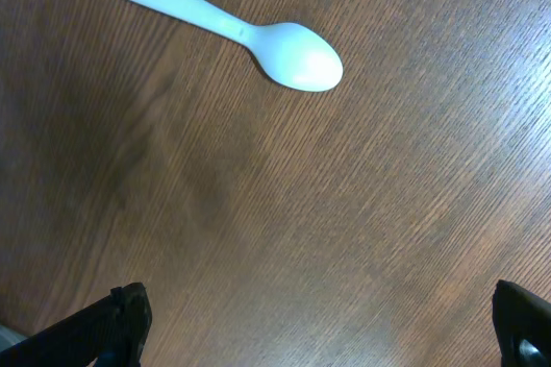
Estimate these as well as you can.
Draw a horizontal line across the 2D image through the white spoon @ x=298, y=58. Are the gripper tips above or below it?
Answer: below
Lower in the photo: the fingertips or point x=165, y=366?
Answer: point x=165, y=366
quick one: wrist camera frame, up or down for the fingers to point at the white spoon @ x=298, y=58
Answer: up
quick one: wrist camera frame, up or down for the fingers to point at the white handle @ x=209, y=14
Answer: up
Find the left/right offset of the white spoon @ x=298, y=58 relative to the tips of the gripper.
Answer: left: 0.3 inches
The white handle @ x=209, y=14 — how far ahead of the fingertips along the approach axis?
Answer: 5.6 inches
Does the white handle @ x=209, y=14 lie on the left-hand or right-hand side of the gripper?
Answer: left
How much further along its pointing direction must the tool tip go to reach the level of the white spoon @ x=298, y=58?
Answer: 5.1 inches
